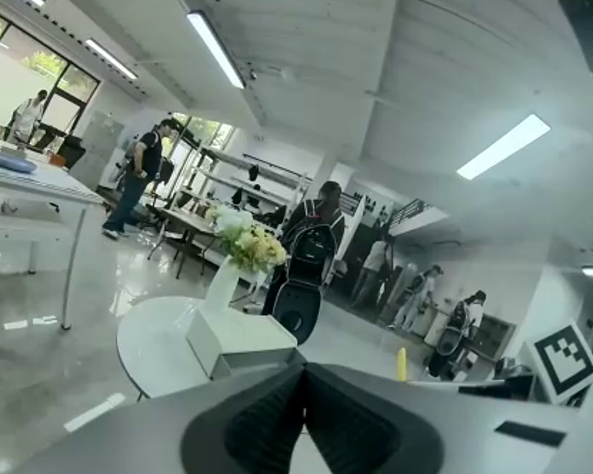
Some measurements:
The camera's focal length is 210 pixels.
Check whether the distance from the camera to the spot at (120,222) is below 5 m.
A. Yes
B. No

A

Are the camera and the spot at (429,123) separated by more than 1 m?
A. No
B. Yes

B

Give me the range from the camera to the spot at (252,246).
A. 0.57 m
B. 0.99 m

A

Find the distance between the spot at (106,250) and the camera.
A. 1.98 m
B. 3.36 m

A

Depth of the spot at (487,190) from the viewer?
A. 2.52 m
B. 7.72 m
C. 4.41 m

A

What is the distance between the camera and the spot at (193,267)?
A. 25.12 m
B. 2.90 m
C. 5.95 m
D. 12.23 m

B

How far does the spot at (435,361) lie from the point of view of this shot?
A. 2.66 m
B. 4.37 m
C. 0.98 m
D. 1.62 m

A

